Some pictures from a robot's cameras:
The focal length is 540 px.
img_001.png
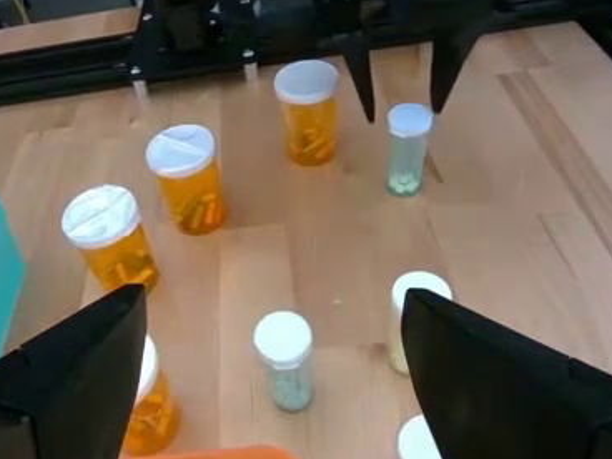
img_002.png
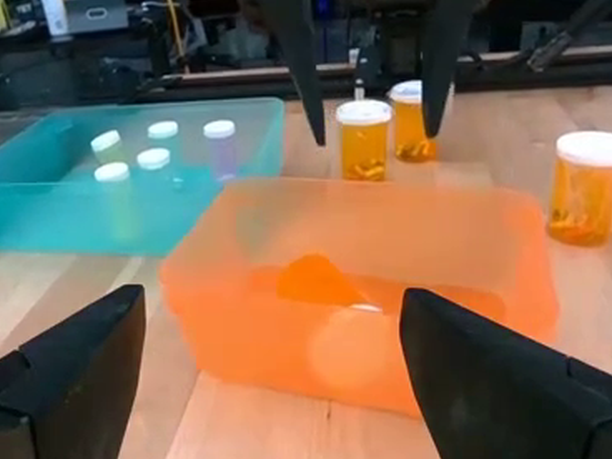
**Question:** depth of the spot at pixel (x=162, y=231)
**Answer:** About 406 mm.

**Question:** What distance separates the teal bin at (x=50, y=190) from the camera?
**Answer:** About 391 mm.

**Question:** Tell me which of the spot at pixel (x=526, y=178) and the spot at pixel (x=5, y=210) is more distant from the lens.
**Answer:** The spot at pixel (x=526, y=178).

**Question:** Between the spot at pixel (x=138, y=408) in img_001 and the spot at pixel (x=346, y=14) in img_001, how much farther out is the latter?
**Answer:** About 91 mm.

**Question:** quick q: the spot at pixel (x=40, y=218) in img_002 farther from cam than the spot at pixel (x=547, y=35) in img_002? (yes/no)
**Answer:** No.

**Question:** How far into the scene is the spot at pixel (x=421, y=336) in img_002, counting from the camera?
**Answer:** About 100 mm.

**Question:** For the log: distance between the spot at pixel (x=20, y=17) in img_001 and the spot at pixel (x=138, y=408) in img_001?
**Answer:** About 2478 mm.

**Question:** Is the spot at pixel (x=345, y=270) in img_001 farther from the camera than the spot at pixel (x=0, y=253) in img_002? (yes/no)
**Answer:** No.

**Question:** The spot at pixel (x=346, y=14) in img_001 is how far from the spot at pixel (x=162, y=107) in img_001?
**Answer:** About 215 mm.

